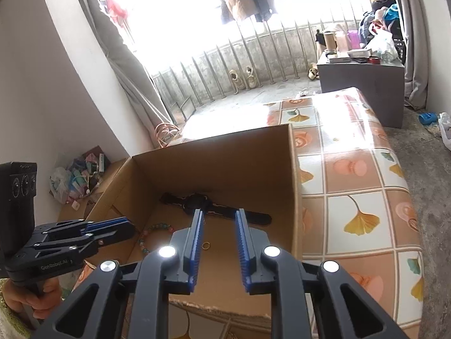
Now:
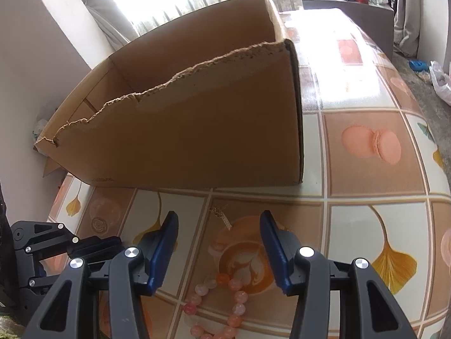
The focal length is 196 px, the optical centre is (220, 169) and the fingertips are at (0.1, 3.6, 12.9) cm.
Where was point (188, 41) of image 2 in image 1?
[212, 161]
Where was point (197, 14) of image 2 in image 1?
[222, 138]
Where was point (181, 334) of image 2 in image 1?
out of view
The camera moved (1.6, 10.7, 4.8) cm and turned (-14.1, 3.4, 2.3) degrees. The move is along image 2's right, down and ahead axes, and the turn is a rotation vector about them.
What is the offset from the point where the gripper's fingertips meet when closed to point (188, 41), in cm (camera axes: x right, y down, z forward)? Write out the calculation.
Match in image 1: (212, 161)
Lens distortion: too large to triangulate
Depth ≈ 24.7 cm
Right of the camera ≈ -4.9 cm
Down from the camera ≈ -19.1 cm
From the fingertips = (right, down, depth) − fingertips = (-4.9, -19.1, 24.7) − (0.1, 3.6, 12.9) = (-5.0, -22.7, 11.8) cm
Between the fingers? no
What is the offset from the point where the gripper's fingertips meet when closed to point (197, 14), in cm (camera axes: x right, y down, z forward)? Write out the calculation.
Match in image 1: (222, 138)
Lens distortion: too large to triangulate
Depth ≈ 20.7 cm
Right of the camera ≈ -3.3 cm
Down from the camera ≈ -21.4 cm
From the fingertips = (right, down, depth) − fingertips = (-3.3, -21.4, 20.7) − (0.1, 3.6, 12.9) = (-3.4, -25.0, 7.8) cm
Between the fingers? no
